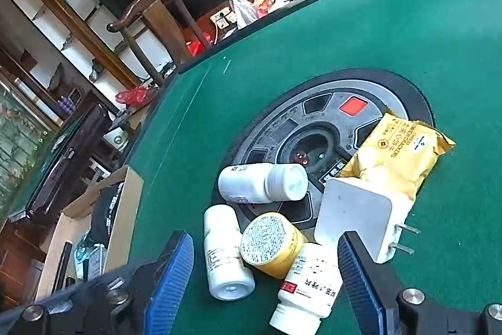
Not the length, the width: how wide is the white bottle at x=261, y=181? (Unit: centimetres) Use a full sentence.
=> The white bottle at x=261, y=181 has a width of 3.3 centimetres.
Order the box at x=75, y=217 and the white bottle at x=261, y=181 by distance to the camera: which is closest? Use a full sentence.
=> Of the white bottle at x=261, y=181 and the box at x=75, y=217, the one nearer the lens is the white bottle.
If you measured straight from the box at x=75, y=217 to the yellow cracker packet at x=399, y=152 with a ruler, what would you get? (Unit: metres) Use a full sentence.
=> A string stretched from the box at x=75, y=217 to the yellow cracker packet at x=399, y=152 would measure 0.553 metres.
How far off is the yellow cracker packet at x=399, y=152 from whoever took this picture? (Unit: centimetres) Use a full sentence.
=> Along the camera's viewing axis, the yellow cracker packet at x=399, y=152 is 19.1 centimetres out.
